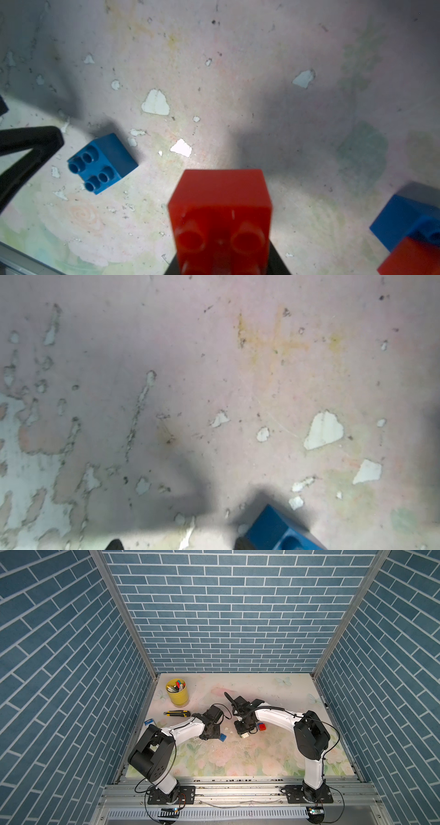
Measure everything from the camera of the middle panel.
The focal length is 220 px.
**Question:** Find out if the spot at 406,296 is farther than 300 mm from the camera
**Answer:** no

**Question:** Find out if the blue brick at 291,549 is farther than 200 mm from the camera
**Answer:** no

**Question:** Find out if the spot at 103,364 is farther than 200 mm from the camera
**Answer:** no

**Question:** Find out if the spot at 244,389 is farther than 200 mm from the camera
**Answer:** no

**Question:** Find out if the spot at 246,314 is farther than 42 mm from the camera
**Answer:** yes

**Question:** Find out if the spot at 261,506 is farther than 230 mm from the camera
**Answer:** no

